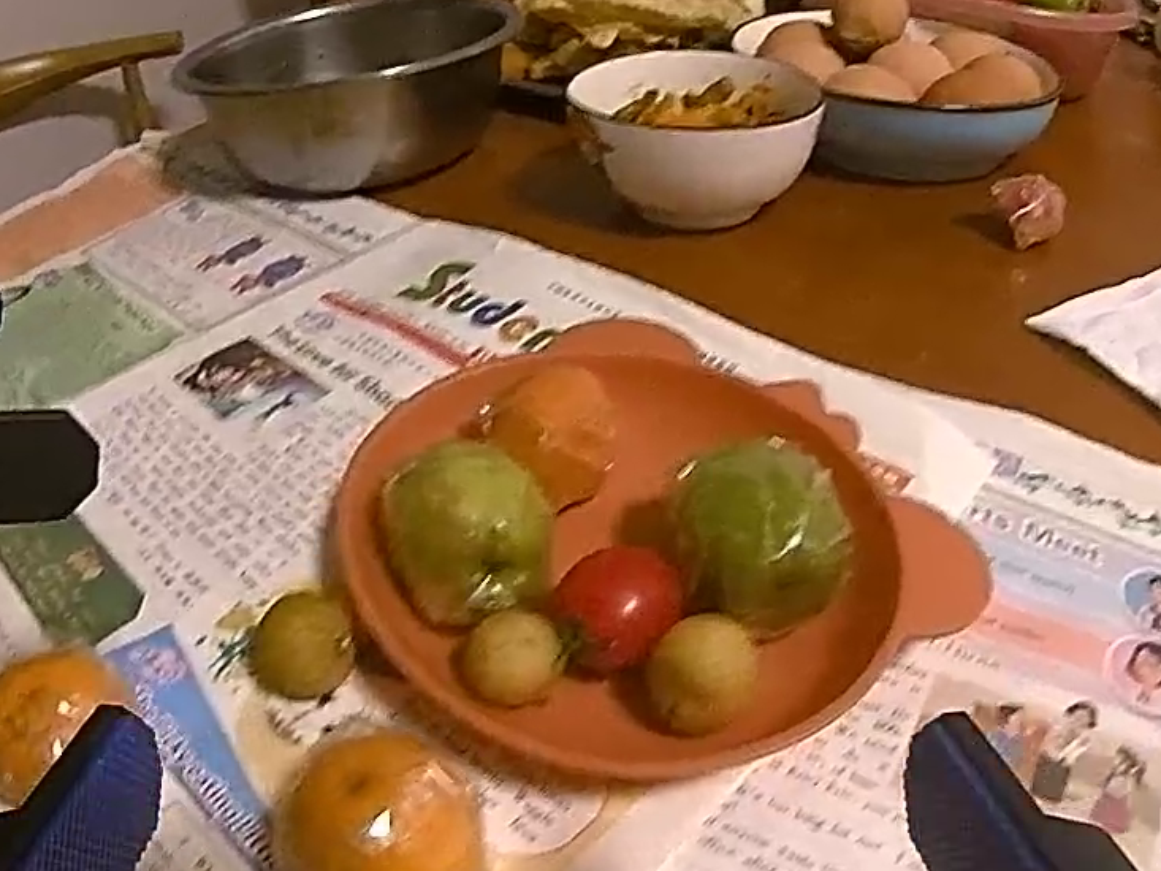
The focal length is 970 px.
Q1. Okay, so there's the red tomato @ (616, 597). Is the steel bowl @ (352, 97) farther from the camera than that, or closer?
A1. farther

Q2. On screen, must the orange-brown plate @ (916, 567) move down or up to reach the steel bowl @ (352, 97)?
A2. up

Q3. How must the red tomato @ (616, 597) translate in the camera frame (left/right, up/down, forward/back) to arrive where the orange-brown plate @ (916, 567) is?
A3. 2.9 inches right / 0.2 inches up / 0.0 inches back

